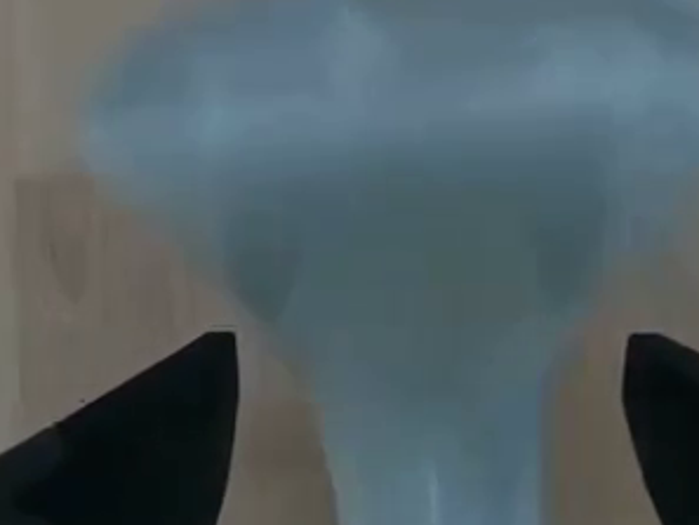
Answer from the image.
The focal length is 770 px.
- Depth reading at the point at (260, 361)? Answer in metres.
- 0.156 meters.
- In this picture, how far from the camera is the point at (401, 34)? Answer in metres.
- Looks like 0.160 meters.
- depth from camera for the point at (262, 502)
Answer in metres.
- Depth: 0.152 meters.
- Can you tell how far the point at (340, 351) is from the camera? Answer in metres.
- The point at (340, 351) sits about 0.156 meters away.
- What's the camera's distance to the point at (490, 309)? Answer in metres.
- Close to 0.153 meters.
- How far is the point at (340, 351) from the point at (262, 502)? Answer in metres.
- It's about 0.032 meters.
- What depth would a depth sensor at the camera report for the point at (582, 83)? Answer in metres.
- Roughly 0.155 meters from the viewpoint.
